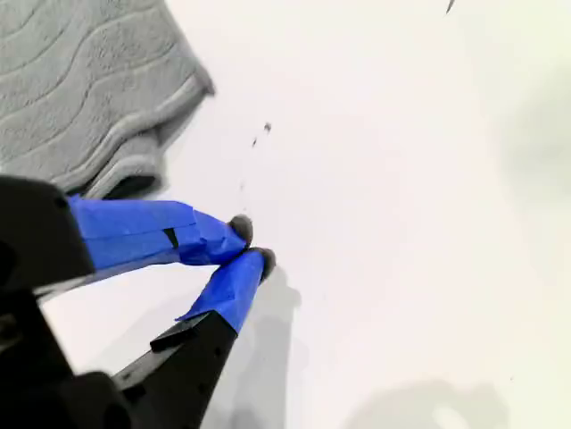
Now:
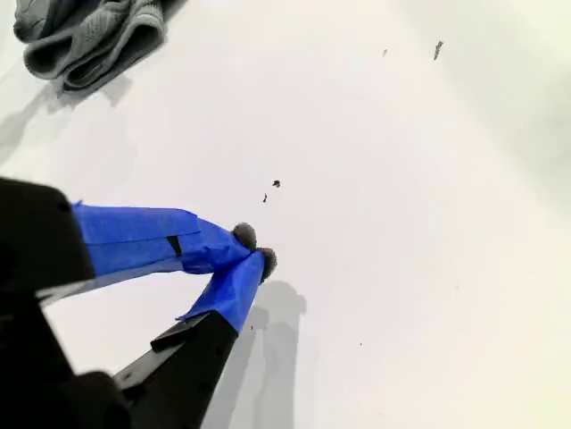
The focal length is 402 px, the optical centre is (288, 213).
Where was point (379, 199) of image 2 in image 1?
[368, 177]
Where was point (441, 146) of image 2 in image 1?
[431, 136]
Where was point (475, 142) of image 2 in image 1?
[461, 139]
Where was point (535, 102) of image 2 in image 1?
[523, 111]
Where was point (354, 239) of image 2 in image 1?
[340, 209]
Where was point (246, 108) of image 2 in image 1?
[252, 57]
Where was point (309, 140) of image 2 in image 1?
[310, 105]
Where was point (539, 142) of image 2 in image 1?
[516, 151]
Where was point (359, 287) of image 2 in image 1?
[338, 252]
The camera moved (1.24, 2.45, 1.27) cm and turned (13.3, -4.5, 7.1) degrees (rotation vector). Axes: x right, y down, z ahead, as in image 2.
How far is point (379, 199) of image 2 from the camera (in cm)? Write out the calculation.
Same point in image 1: (368, 177)
Lens distortion: small
Without the rotation = (368, 177) rotated by (-13.3, 4.5, -7.1) degrees = (402, 259)
Shift in y = 259 - 199 = 60 px
Pixels from centre = 259 - 213 = 46 px
Depth = (focal length · move down - pixels from centre · move ahead) / shift = (402 · 2.45 - 46 · 1.27) / 60 = (984.9 - 58.42) / 60 = 926.48 / 60 = 15.4 cm
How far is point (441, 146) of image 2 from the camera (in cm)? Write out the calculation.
Same point in image 1: (431, 136)
Lens distortion: small
Without the rotation = (431, 136) rotated by (-13.3, 4.5, -7.1) degrees = (459, 210)
Shift in y = 210 - 146 = 64 px
Pixels from centre = 210 - 213 = -3 px
Depth = (focal length · move down - pixels from centre · move ahead) / shift = (402 · 2.45 - (-3) · 1.27) / 64 = (984.9 - (-3.81)) / 64 = 988.71 / 64 = 15.4 cm
